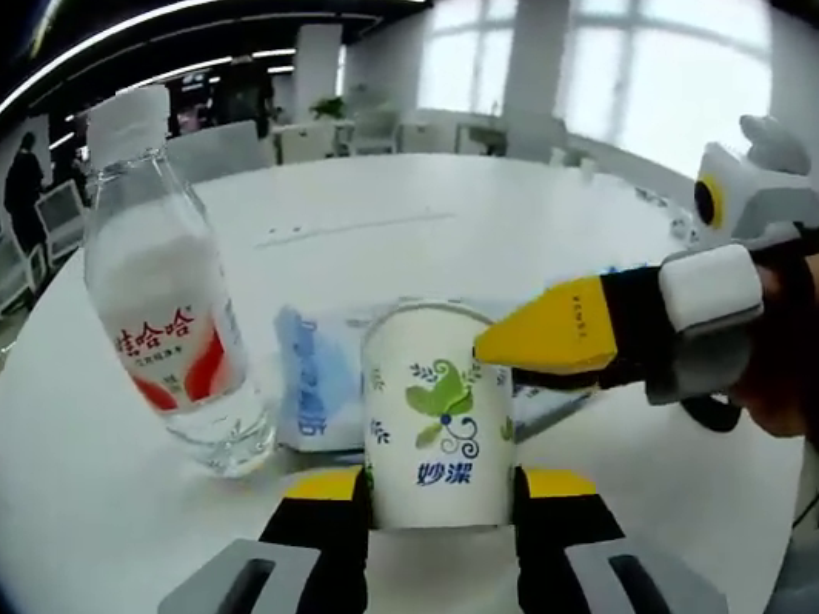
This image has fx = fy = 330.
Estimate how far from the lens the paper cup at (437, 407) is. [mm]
98 millimetres.
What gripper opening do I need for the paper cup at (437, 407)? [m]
0.049 metres.
